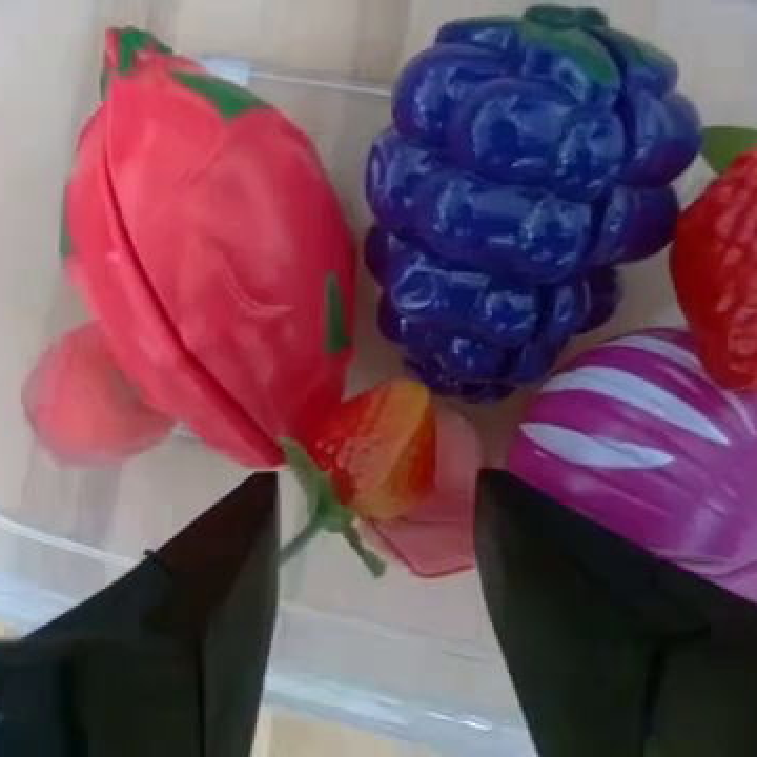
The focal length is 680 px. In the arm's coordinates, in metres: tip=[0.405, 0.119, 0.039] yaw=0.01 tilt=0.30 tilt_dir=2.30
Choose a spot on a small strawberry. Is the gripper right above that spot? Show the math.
Small strawberry: pixel (375, 444)
Going straight down, the gripper lands at: (376, 498)
Offset right in the image ≈ 0.000 m
Offset up in the image ≈ 0.009 m
Image right, in the arm's axes = (cos(yaw), sin(yaw)) = (cos(0.01), sin(0.01)) = (1.000, 0.010)
Image up, in the arm's axes = (-sin(yaw), cos(yaw)) = (-0.010, 1.000)
Move = offset right × image right + offset up × image up = 0.000 × (1.000, 0.010) + 0.009 × (-0.010, 1.000) = (0.000, 0.009) m
Target = tip + move = (0.405, 0.119) + (0.000, 0.009) = (0.405, 0.128) m
Distance to move = √(0.000² + 0.009²) = 0.009 m
Lined up (within 0.02 m)? 0.009 < 0.02, so yes
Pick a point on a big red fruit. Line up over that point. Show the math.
Big red fruit: pixel (202, 255)
Going straight down, the gripper lands at: (376, 498)
Offset right in the image ≈ -0.026 m
Offset up in the image ≈ 0.038 m
Image right, in the arm's axes = (cos(yaw), sin(yaw)) = (cos(0.01), sin(0.01)) = (1.000, 0.010)
Image up, in the arm's axes = (-sin(yaw), cos(yaw)) = (-0.010, 1.000)
Move = offset right × image right + offset up × image up = -0.026 × (1.000, 0.010) + 0.038 × (-0.010, 1.000) = (-0.026, 0.038) m
Target = tip + move = (0.405, 0.119) + (-0.026, 0.038) = (0.379, 0.157) m
Distance to move = √((-0.026)² + 0.038²) = 0.046 m
Lined up to begin with (within 0.02 m)? 0.046 ≥ 0.02, so no
